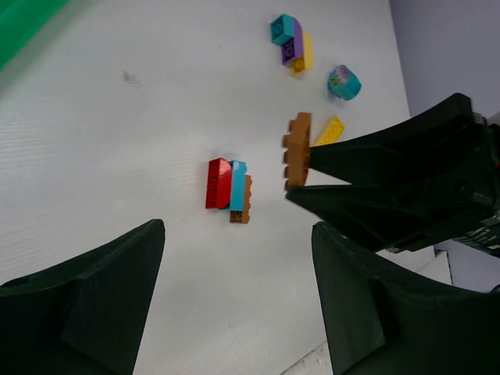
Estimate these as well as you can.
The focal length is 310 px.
Query: If the image were spun half a turn in its own plane, would the brown lego located at (295, 141) lie to the left or right of the red lego located at (219, 167)?
Result: left
Query: A hand reaching in from which edge of the photo is more likely to knock the green tray located at (23, 17), right or left?
Result: left
Query: If the robot finishes with the red lego located at (219, 167) and moves on to the brown lego located at (295, 141), is its sideways motion in the image to the right or left?
Result: right
